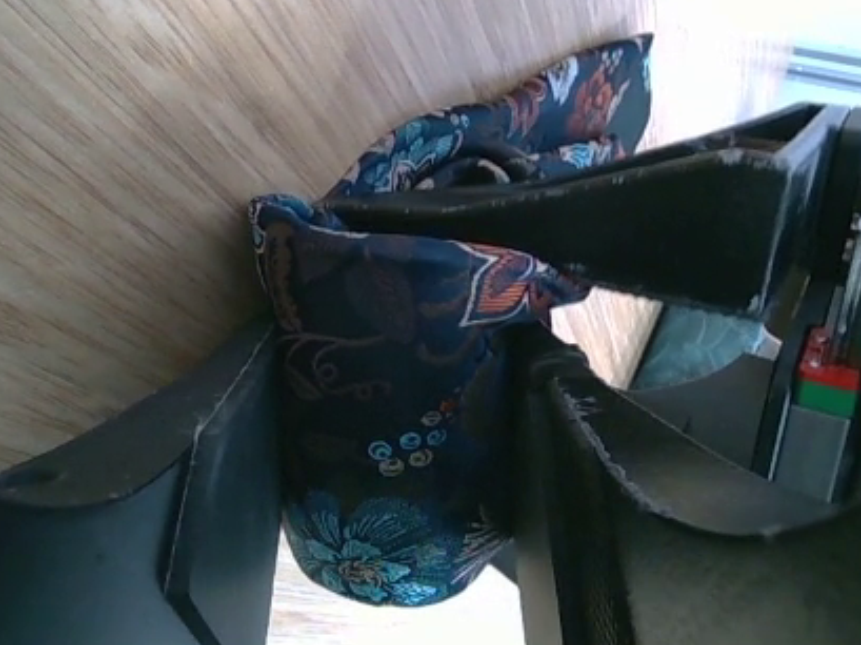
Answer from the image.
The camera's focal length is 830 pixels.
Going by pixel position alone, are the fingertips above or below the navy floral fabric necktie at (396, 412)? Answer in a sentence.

The fingertips appear above the navy floral fabric necktie at (396, 412) in the camera image.

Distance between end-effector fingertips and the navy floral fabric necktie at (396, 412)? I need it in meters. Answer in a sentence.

The separation between the fingertips and the navy floral fabric necktie at (396, 412) measures 0.031 m.

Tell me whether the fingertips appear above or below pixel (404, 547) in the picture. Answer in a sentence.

The fingertips appear above pixel (404, 547) in the picture.

